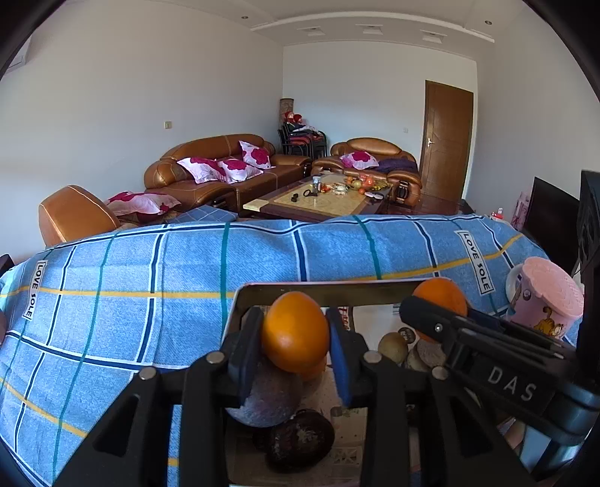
- Straight-line distance, the grey round fruit at (266, 401) to the greenish fruit at (392, 346)? Use mm. Just the number.
= 108
- Straight-line distance, the point at (473, 228) to the blue checked cloth at (149, 318)? Use mm. Just the number.
= 429
- Straight-line distance, the point at (145, 150) to the metal tray at (319, 286)? Use mm. Just the number.
= 2496
